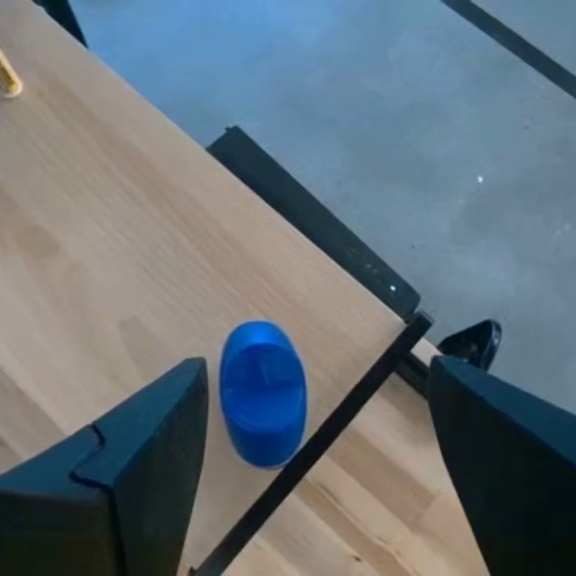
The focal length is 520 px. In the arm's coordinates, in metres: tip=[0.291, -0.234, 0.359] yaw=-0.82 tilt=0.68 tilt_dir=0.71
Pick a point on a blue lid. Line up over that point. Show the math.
Blue lid: at (266, 392)
Going straight down, the gripper lands at: (289, 421)
Error right in the picture ~ -0.010 m
Error up in the picture ~ 0.012 m
Picture right, in the arm's axes = (cos(yaw), sin(yaw)) = (cos(-0.82), sin(-0.82)) = (0.682, -0.731)
Picture up, in the arm's axes = (-sin(yaw), cos(yaw)) = (0.731, 0.682)
Move = error right * picture right + error up * picture up = -0.010 * (0.682, -0.731) + 0.012 * (0.731, 0.682) = (0.002, 0.015) m
Goal = tip + move = (0.291, -0.234) + (0.002, 0.015) = (0.293, -0.219) m
Distance to move = sqrt(0.002**2 + 0.015**2) = 0.015 m
Lined up before moving (within 0.02 m)? 0.015 < 0.02, so yes
